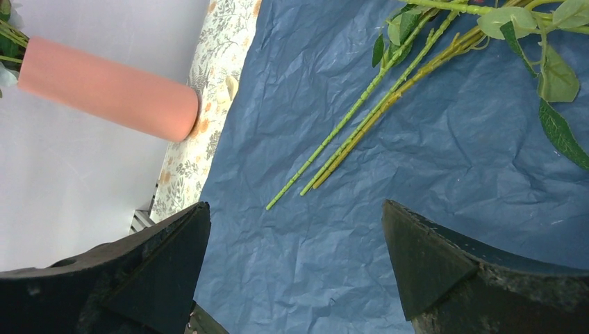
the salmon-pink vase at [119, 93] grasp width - 4.0in.
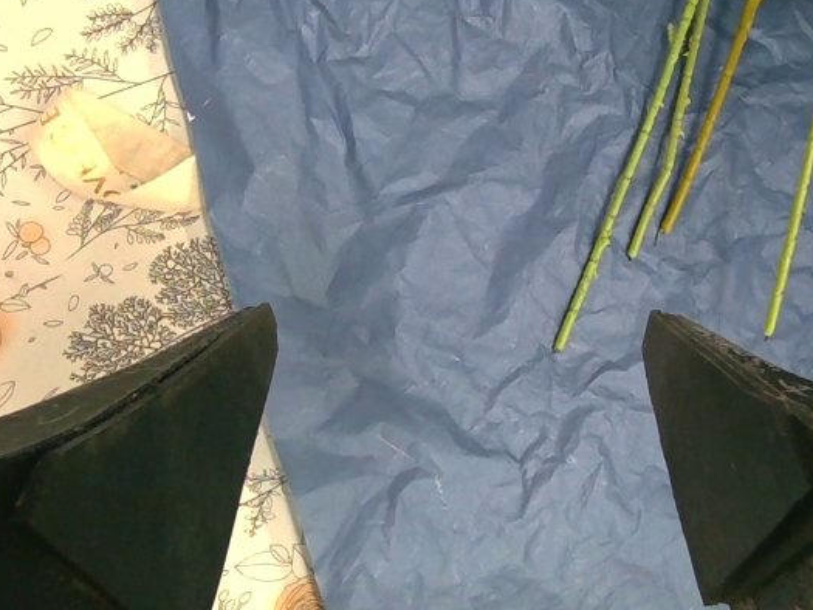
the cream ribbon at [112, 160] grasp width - 1.6in.
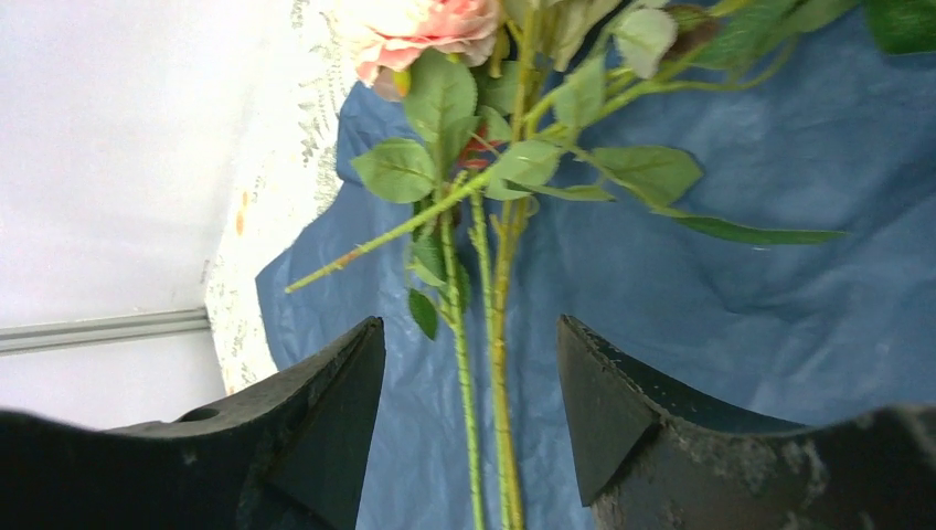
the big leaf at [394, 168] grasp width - 1.3in.
